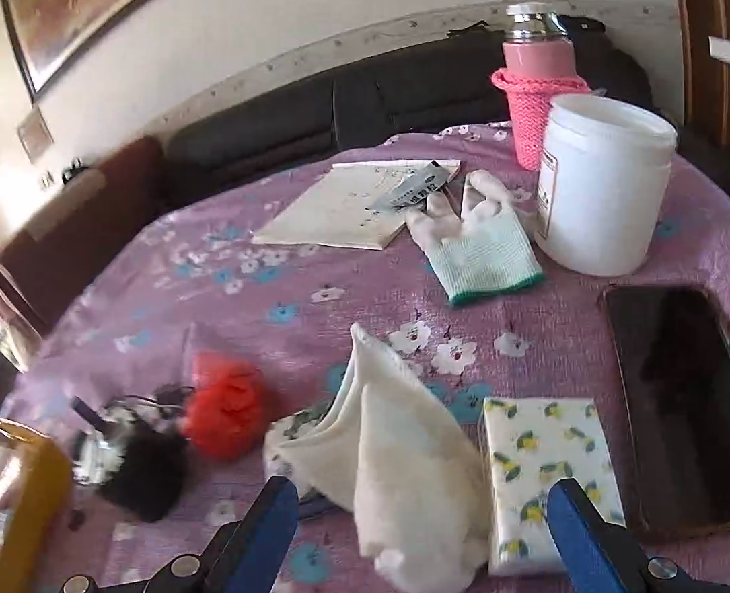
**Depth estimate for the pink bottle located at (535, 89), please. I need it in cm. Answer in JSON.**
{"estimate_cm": 33.1}

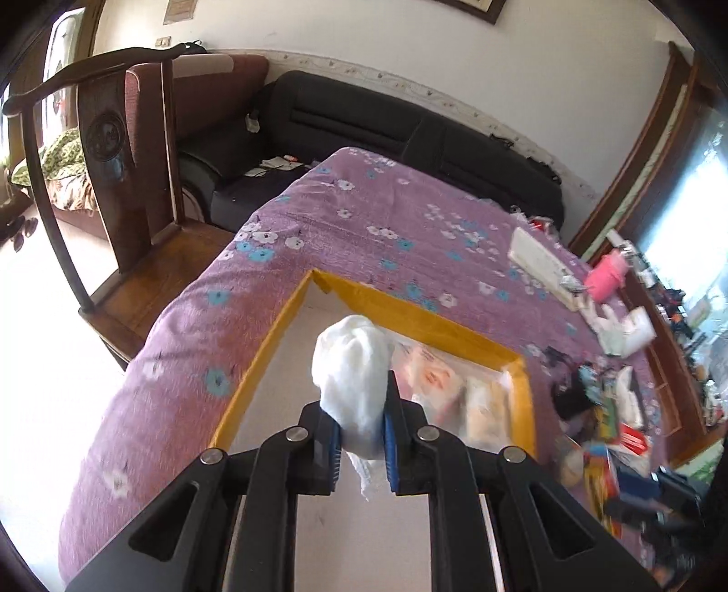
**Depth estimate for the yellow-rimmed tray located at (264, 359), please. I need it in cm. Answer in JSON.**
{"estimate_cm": 18.8}

